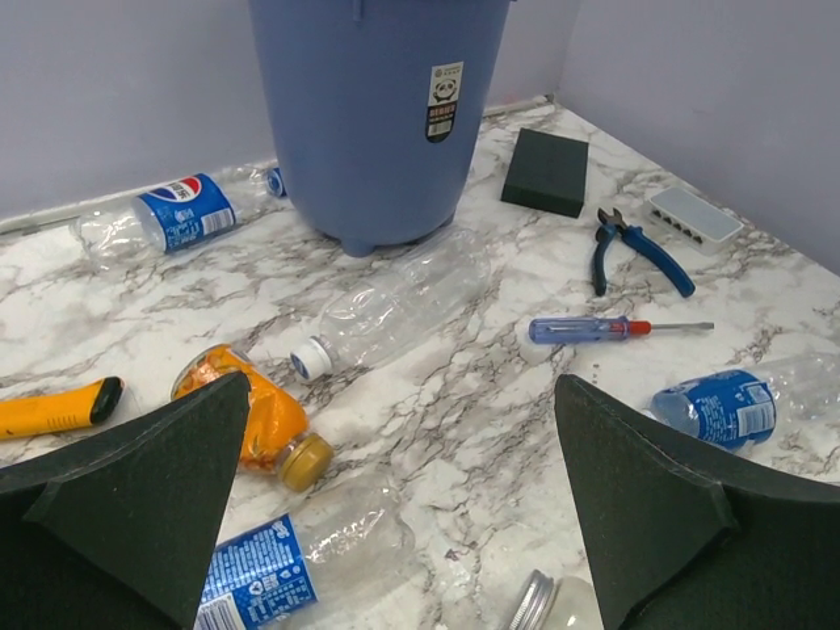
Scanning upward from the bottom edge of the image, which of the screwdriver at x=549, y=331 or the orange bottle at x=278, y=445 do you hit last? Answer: the screwdriver
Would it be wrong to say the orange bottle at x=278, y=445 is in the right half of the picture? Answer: yes
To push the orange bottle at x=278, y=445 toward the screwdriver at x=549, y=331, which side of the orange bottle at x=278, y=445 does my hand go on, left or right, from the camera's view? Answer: left
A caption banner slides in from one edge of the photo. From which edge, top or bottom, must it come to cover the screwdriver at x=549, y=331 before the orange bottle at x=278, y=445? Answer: top
